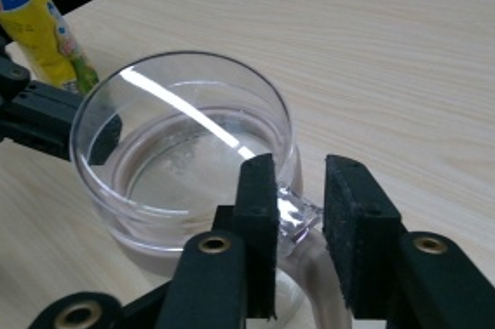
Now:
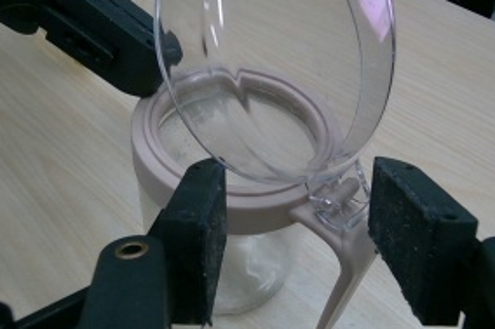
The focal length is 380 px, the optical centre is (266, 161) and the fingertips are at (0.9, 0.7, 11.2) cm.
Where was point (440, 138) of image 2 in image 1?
[459, 109]
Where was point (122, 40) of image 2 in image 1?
[66, 129]
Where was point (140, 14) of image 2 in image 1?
[81, 102]
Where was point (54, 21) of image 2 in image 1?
[10, 130]
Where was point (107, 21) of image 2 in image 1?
[50, 118]
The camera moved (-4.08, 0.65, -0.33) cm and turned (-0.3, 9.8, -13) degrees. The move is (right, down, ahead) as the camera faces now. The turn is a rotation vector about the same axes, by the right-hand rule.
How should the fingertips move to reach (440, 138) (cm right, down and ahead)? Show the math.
Same point in image 1: (459, 109)
Lens distortion: small
With the camera's turn undone = (459, 109) rotated by (0.3, -9.8, 13) degrees = (390, 145)
Shift in x = 390 - 440 = -50 px
Pixels from centre = 390 - 266 = 124 px
Depth = (focal length * move right - pixels from centre * move ahead) / shift = (380 * (-4.08) - 124 * (-0.33)) / (-50) = (-1550.4 - (-40.92)) / (-50) = -1509.48 / (-50) = 30.2 cm
Right of the camera = (x - centre x) * depth / focal length = (440 - 266) * 30.2 / 380 = 13.8 cm
Down from the camera = (y - centre y) * depth / focal length = (138 - 161) * 30.2 / 380 = -1.8 cm
Offset = (right, down, depth) - fingertips = (13.8, -1.8, 30.2) - (0.9, 0.7, 11.2) = (12.9, -2.5, 19.0) cm
Between the fingers? no
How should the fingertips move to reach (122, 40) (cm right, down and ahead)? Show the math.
Same point in image 1: (66, 129)
Lens distortion: small
With the camera's turn undone = (66, 129) rotated by (0.3, -9.8, 13) degrees = (-11, 66)
Shift in x = -11 - 122 = -133 px
Pixels from centre = -11 - 266 = -277 px
Depth = (focal length * move right - pixels from centre * move ahead) / shift = (380 * (-4.08) - (-277) * (-0.33)) / (-133) = (-1550.4 - 91.41) / (-133) = -1641.81 / (-133) = 12.3 cm
Right of the camera = (x - centre x) * depth / focal length = (122 - 266) * 12.3 / 380 = -4.7 cm
Down from the camera = (y - centre y) * depth / focal length = (40 - 161) * 12.3 / 380 = -3.9 cm
Offset = (right, down, depth) - fingertips = (-4.7, -3.9, 12.3) - (0.9, 0.7, 11.2) = (-5.6, -4.6, 1.1) cm
Between the fingers? no
